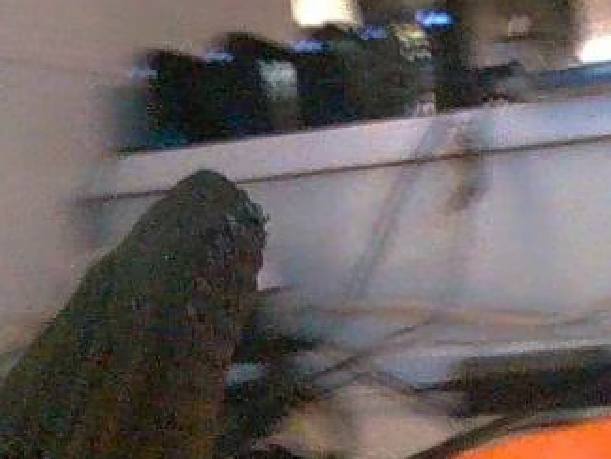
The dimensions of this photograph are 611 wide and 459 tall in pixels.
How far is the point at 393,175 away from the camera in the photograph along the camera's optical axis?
66.7cm

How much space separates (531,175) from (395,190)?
119 millimetres

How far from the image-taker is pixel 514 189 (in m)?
0.624

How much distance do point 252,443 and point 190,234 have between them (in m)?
0.509

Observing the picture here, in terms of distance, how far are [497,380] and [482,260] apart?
0.345 ft

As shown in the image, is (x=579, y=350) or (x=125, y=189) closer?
(x=579, y=350)

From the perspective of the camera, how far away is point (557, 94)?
57.5 centimetres

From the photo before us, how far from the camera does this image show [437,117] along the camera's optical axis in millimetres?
628

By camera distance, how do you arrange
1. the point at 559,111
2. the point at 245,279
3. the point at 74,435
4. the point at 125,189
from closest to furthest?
the point at 74,435 → the point at 245,279 → the point at 559,111 → the point at 125,189

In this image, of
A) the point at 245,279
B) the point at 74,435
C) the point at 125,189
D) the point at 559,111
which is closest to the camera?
the point at 74,435

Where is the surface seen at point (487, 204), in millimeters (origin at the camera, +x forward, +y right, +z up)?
(634, 155, 21)

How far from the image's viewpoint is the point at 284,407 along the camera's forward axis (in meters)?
0.626

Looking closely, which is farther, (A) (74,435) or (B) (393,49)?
(B) (393,49)

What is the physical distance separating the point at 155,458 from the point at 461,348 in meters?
0.595

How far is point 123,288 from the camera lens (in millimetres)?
77

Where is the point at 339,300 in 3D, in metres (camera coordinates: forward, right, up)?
(0.692, 0.032, -0.063)

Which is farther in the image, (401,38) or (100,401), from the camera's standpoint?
(401,38)

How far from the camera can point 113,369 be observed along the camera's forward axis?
6.9cm

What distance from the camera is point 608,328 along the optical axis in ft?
1.959

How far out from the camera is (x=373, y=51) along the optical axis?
2.361 feet

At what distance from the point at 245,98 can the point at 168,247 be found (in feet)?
2.290

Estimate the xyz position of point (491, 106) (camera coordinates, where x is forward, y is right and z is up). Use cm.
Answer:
(61.3, 15.4, 10.1)
